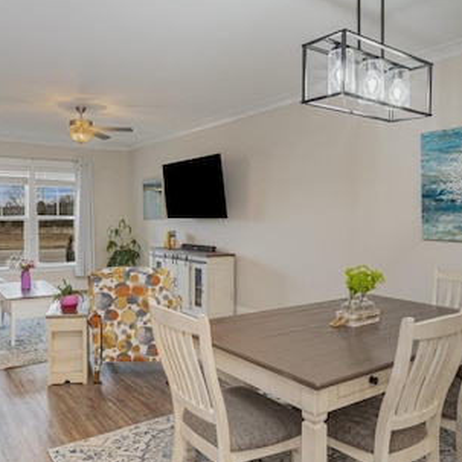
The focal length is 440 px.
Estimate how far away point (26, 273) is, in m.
4.816
